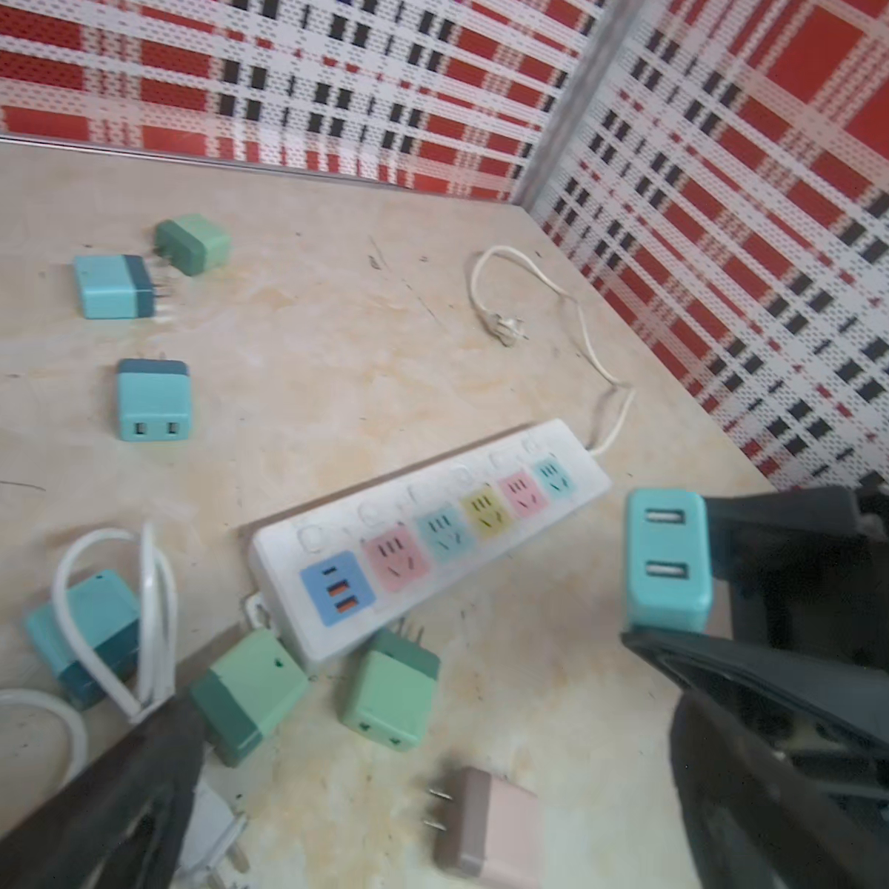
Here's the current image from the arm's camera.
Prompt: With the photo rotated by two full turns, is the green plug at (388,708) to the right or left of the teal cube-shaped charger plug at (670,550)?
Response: left

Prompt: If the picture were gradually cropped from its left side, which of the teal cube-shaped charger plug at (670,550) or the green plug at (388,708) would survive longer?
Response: the teal cube-shaped charger plug

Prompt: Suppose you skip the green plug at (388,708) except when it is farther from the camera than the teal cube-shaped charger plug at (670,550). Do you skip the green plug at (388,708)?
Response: no

